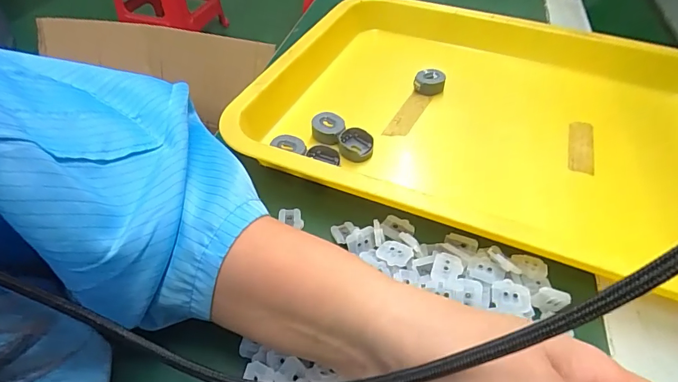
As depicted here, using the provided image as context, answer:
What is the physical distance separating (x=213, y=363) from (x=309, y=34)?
12.57 inches

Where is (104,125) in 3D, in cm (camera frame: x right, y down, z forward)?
(-12.3, -3.4, 22.3)

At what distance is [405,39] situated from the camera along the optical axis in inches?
19.36

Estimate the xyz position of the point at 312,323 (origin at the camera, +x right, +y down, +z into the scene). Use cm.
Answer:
(-1.1, 5.6, 18.0)

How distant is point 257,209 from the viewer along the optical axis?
0.220m

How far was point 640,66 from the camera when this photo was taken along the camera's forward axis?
39.8 centimetres

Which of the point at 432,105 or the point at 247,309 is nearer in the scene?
the point at 247,309

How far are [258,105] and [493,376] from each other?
0.948 ft

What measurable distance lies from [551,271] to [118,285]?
9.67 inches

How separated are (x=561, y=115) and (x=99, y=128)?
356 millimetres

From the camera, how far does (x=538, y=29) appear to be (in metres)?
0.444

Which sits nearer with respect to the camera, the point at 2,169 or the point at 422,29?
the point at 2,169

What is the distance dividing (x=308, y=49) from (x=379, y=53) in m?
0.122

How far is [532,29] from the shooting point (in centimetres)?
44.5

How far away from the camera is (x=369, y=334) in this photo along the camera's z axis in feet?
0.524

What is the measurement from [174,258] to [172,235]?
0.012 meters

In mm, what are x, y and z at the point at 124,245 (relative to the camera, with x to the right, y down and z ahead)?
(-95, 24, 188)

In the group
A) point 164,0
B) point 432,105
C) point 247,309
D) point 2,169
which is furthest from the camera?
point 164,0

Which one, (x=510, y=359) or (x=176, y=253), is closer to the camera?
(x=510, y=359)

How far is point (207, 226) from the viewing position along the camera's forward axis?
0.676ft

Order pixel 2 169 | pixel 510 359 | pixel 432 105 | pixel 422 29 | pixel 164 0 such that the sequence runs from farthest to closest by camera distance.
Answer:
pixel 164 0
pixel 422 29
pixel 432 105
pixel 2 169
pixel 510 359

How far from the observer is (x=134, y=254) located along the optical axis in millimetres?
192

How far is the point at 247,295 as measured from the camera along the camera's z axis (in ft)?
0.638
